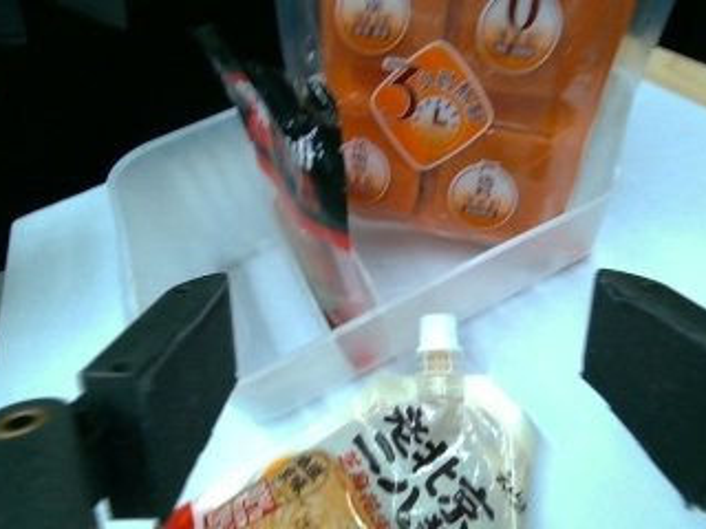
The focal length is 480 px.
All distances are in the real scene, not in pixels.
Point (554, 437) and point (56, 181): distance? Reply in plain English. The distance is about 47.8 inches.
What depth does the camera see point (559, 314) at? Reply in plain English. It's roughly 9.6 inches from the lens.
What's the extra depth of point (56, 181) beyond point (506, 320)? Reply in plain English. My estimate is 34.0 inches.
